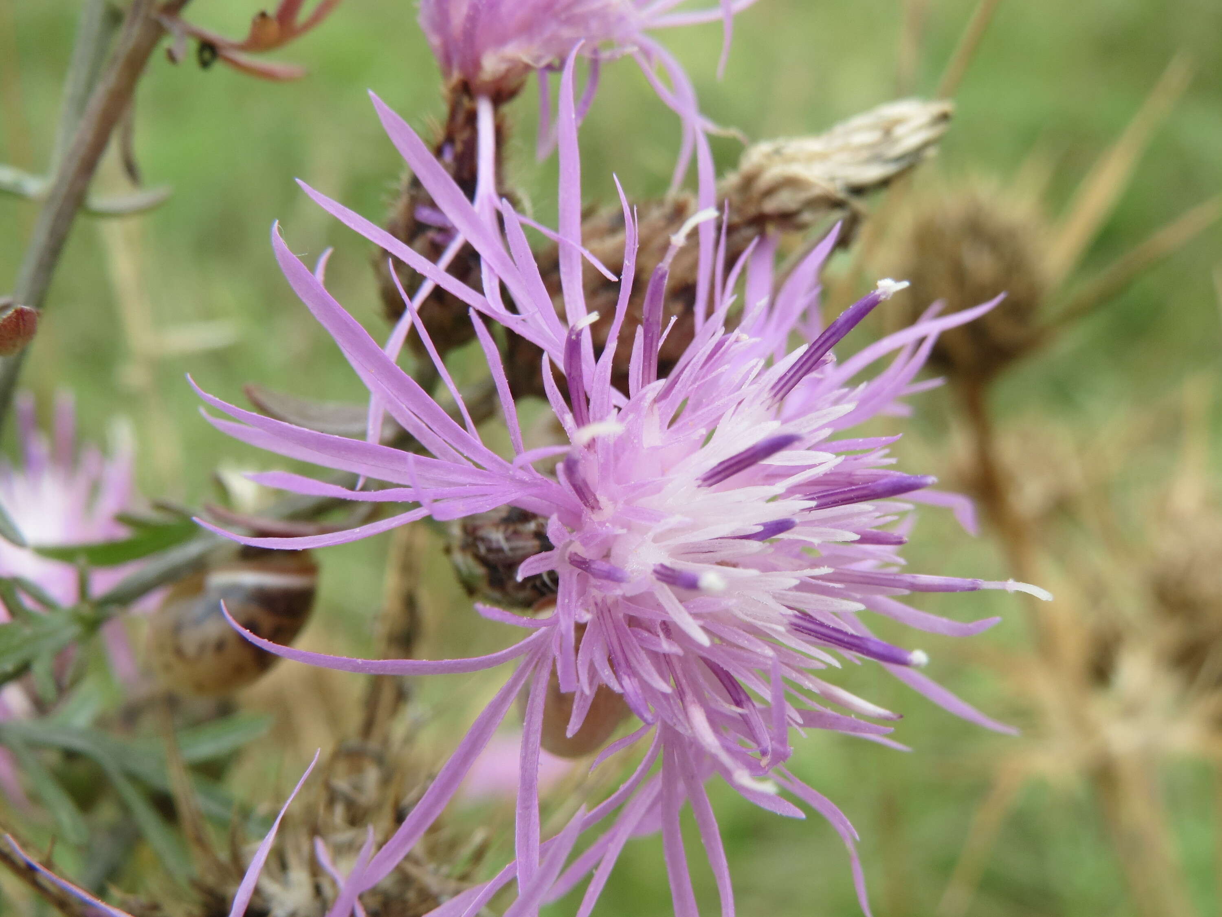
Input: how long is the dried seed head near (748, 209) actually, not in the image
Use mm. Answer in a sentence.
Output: In real life, the dried seed head near (748, 209) is about 31mm long.
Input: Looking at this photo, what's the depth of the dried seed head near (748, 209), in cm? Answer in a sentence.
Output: The dried seed head near (748, 209) appears at a camera distance of 9.2cm.
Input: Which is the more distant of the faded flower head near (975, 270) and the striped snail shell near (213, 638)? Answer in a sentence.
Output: Looking at the faded flower head near (975, 270) and the striped snail shell near (213, 638), the one further back is the faded flower head.
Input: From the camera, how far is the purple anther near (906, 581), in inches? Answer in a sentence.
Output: The distance from the camera to the purple anther near (906, 581) is 3.1in.
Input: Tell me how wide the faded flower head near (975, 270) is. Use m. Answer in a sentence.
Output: The faded flower head near (975, 270) is roughly 0.013m across.
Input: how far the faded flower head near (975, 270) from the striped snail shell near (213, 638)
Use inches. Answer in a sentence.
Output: In the real scene, the faded flower head near (975, 270) and the striped snail shell near (213, 638) are separated by 3.4in, point to point.
